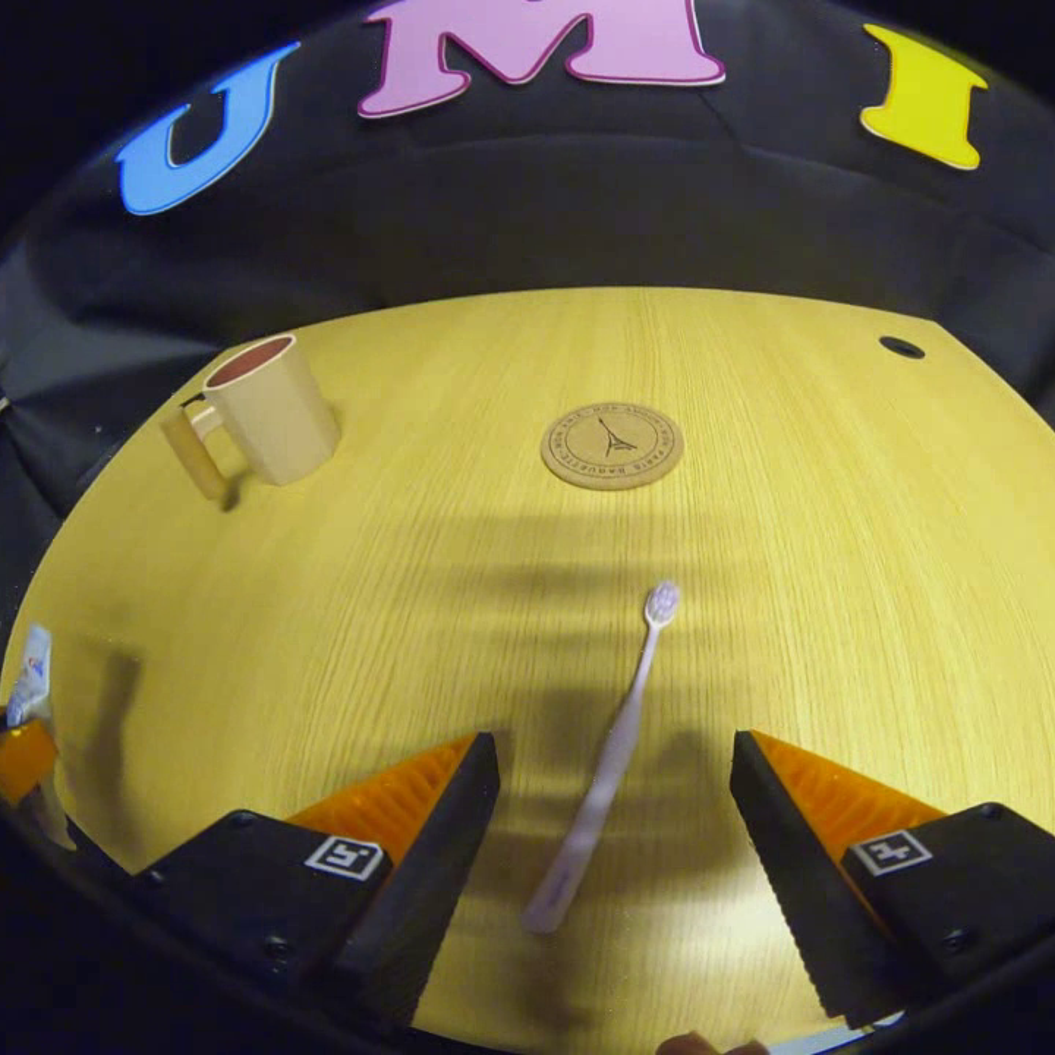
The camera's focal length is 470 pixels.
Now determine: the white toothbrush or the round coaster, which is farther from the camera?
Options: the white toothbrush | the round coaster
the round coaster
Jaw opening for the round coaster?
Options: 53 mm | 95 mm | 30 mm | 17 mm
95 mm
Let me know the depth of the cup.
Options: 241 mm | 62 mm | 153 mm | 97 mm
241 mm
